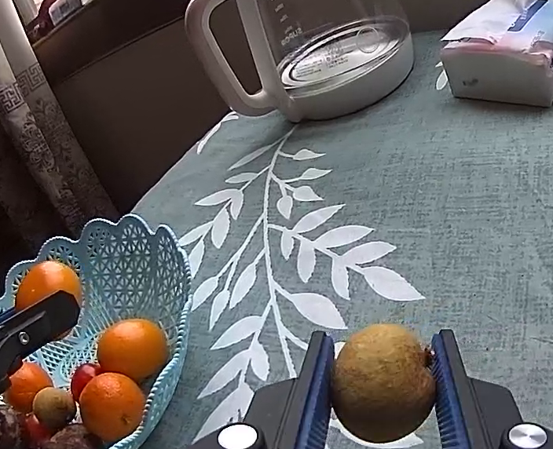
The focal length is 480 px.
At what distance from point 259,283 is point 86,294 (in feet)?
0.479

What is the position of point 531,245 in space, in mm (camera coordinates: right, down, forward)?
(132, 11, 227)

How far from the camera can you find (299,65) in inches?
17.28

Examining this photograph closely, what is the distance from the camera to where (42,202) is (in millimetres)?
1109

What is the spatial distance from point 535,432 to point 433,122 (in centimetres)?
31.1

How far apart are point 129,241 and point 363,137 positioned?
198 millimetres

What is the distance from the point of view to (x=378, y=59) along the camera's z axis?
1.363 ft

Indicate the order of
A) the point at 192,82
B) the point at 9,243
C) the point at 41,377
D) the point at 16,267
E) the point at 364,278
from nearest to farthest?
the point at 364,278, the point at 41,377, the point at 16,267, the point at 192,82, the point at 9,243

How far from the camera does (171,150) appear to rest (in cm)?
95.6

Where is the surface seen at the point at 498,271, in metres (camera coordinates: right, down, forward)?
(0.112, 0.025, 0.227)

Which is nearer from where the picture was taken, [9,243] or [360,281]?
[360,281]

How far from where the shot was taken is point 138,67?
0.853 metres

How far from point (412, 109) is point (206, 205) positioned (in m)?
0.189

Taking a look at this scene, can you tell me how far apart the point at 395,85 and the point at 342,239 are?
0.674 feet

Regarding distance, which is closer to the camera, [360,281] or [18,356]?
[18,356]

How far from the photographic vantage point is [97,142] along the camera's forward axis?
1.061 metres

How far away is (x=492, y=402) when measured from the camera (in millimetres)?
86

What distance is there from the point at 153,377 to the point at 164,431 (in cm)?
4.0

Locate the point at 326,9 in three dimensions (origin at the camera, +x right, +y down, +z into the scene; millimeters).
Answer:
(38, -192, 403)

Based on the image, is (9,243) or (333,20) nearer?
(333,20)

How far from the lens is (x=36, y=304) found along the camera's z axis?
0.684ft

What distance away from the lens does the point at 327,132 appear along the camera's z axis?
16.61 inches

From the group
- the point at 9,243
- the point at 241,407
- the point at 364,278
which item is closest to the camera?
the point at 241,407
